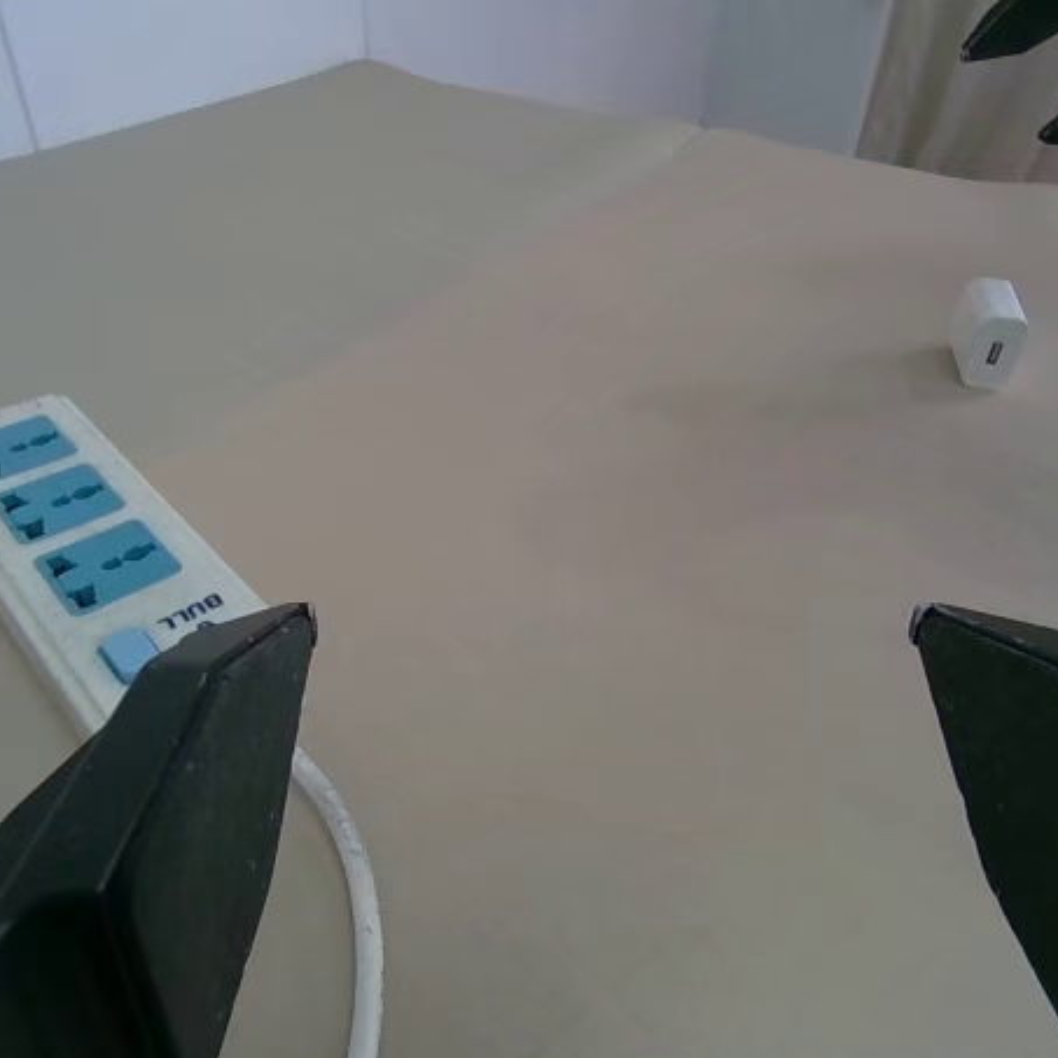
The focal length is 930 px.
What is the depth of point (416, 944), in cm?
22.0
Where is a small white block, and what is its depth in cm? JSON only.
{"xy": [989, 330], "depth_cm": 43.2}
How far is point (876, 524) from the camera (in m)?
0.354
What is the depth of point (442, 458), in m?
0.383
